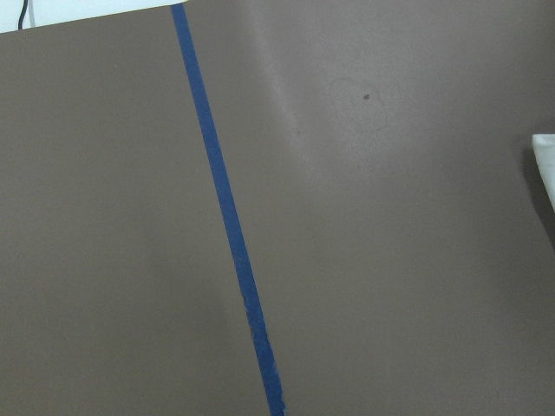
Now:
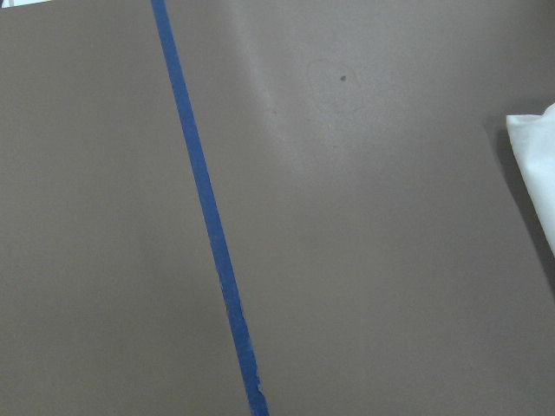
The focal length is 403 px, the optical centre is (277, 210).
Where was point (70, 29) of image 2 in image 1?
[95, 50]
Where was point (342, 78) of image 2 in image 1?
[366, 97]
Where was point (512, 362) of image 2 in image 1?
[540, 389]
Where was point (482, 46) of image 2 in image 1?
[507, 63]
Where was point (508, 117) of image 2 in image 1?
[534, 137]
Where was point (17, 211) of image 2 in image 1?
[45, 232]
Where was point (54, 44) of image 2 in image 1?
[79, 65]
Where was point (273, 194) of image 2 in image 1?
[297, 216]
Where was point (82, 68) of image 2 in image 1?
[107, 88]
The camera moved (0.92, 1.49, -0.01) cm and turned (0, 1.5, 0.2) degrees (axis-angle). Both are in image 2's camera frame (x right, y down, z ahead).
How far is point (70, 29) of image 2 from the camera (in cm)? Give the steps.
In image 1: (95, 50)
Lens distortion: small
With the camera's turn undone = (95, 50) rotated by (0, -1.5, -0.2) degrees = (82, 49)
Disparity in y = 49 − 29 = 20 px
Pixels from centre = 49 − 210 = -161 px
Depth = (focal length × move down − pixels from centre × move ahead) / disparity = (403 × 1.49 − (-161) × (-0.01)) / 20 = (600.47 − 1.61) / 20 = 598.86 / 20 = 29.9 cm
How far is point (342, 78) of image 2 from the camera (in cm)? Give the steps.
In image 1: (366, 97)
Lens distortion: small
With the camera's turn undone = (366, 97) rotated by (0, -1.5, -0.2) degrees = (355, 97)
Disparity in y = 97 − 78 = 19 px
Pixels from centre = 97 − 210 = -113 px
Depth = (focal length × move down − pixels from centre × move ahead) / disparity = (403 × 1.49 − (-113) × (-0.01)) / 19 = (600.47 − 1.13) / 19 = 599.34 / 19 = 31.5 cm
